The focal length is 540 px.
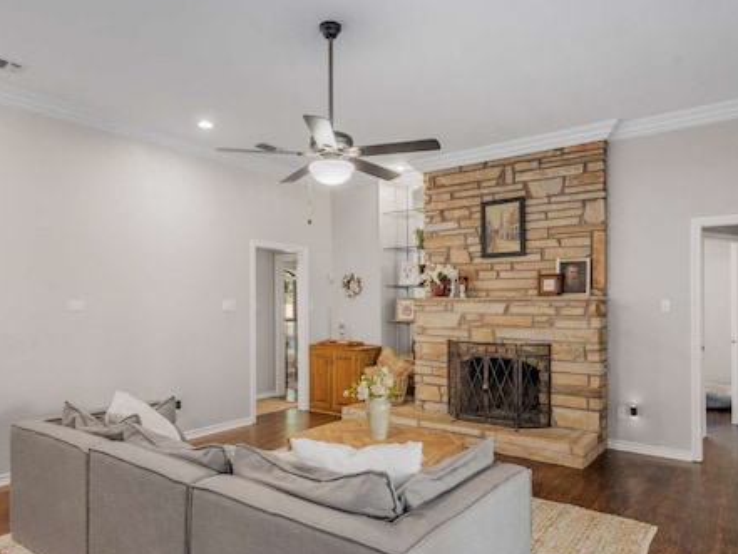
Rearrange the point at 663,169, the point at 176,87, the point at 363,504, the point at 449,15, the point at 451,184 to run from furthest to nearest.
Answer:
the point at 451,184, the point at 663,169, the point at 176,87, the point at 449,15, the point at 363,504

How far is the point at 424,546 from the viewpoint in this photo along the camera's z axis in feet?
5.10

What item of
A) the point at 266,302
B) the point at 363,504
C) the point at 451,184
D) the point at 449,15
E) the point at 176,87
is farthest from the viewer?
the point at 266,302

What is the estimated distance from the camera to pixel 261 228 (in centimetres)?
617

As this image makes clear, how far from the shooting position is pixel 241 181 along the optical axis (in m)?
5.98

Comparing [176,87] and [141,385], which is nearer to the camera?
[176,87]

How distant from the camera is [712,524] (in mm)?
3309

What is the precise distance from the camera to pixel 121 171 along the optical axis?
4.87 metres

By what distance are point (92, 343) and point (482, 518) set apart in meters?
3.89

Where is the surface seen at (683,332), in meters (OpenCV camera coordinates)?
(2.70, 0.47, 4.66)

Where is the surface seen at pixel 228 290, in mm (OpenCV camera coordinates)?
(-1492, 143, 5779)

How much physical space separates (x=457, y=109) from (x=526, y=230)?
5.04 feet

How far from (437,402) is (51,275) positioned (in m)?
3.76

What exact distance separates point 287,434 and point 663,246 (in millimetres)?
3984

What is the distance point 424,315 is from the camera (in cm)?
584

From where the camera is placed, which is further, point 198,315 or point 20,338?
point 198,315

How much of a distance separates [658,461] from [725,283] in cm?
332

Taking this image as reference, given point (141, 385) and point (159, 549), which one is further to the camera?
point (141, 385)

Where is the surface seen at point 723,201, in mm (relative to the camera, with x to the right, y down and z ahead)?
(2933, -622, 4500)

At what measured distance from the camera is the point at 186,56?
11.6ft

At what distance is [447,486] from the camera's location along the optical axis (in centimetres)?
192

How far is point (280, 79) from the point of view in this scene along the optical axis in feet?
12.7

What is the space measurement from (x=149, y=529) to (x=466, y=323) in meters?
3.89
